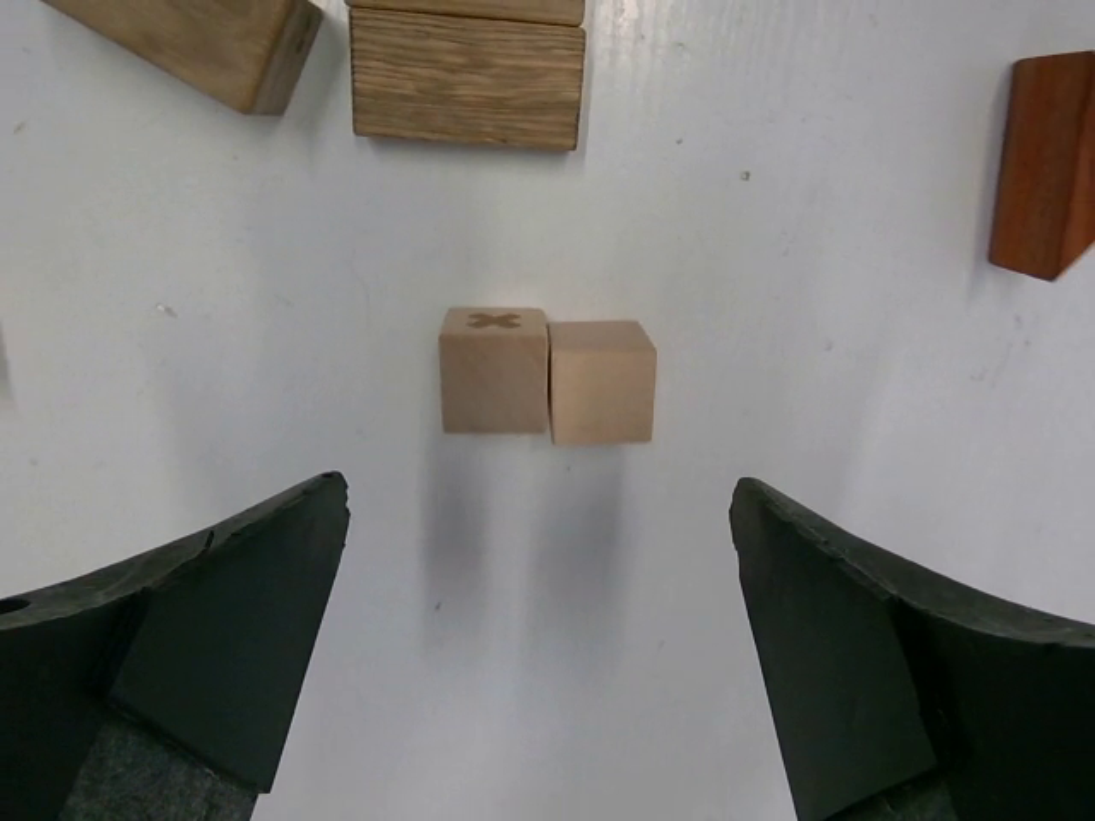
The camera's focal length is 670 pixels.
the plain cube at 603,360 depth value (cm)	18.9
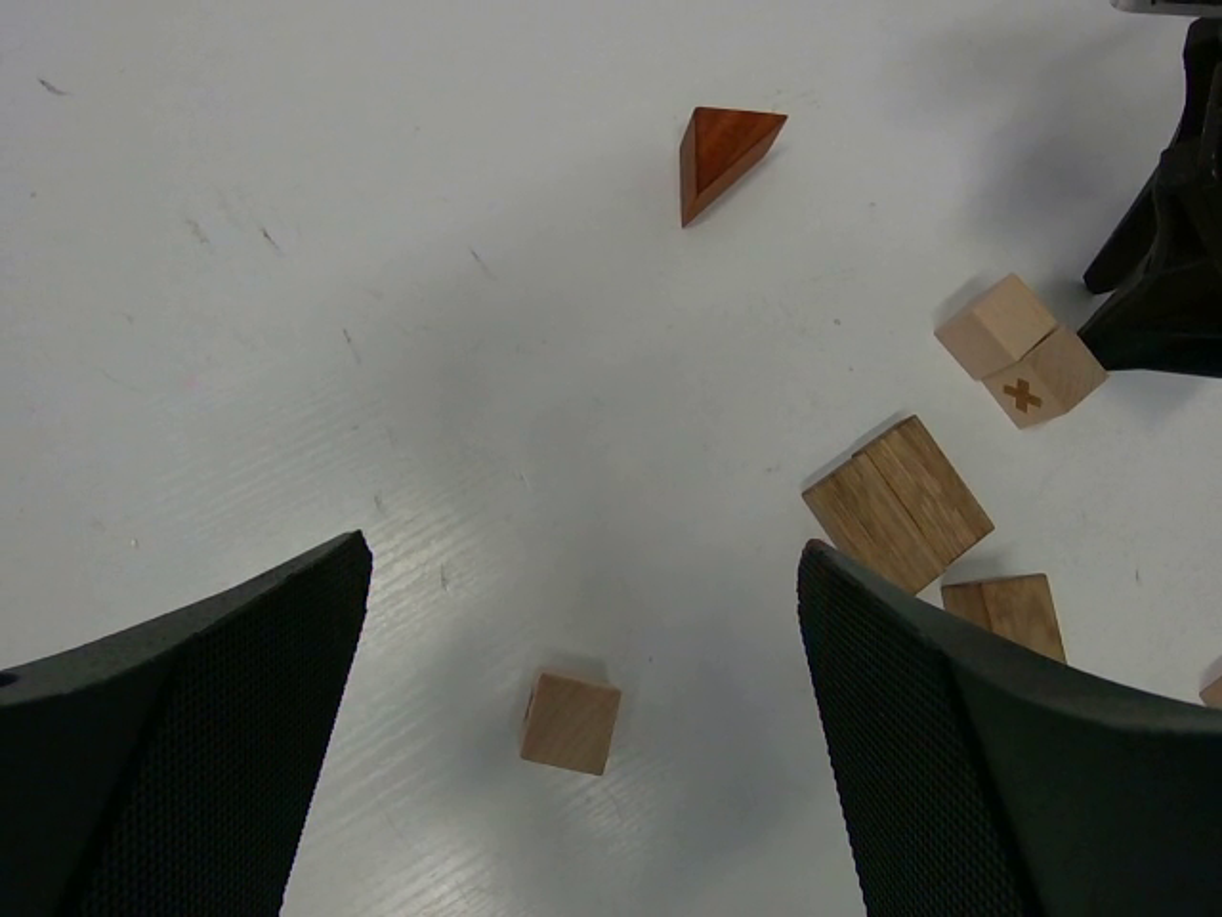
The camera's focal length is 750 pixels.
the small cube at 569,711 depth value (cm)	26.3
